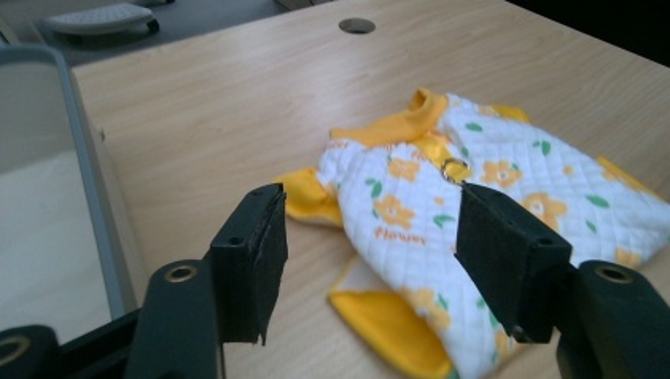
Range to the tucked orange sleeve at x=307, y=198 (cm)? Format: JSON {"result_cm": 24.3}
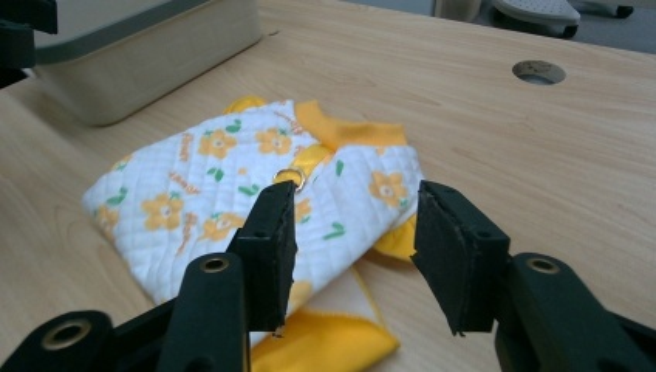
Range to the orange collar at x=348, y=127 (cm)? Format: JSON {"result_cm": 26.5}
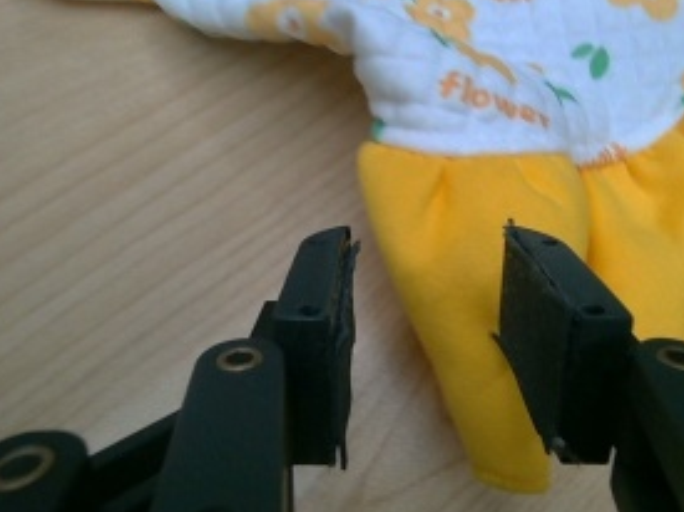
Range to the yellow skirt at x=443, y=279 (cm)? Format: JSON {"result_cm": 11.0}
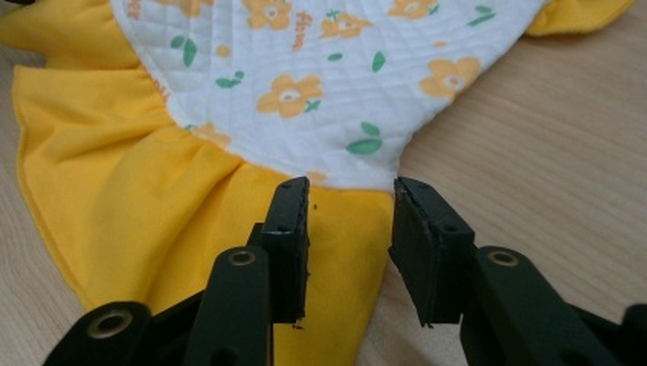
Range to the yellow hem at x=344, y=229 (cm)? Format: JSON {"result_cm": 9.7}
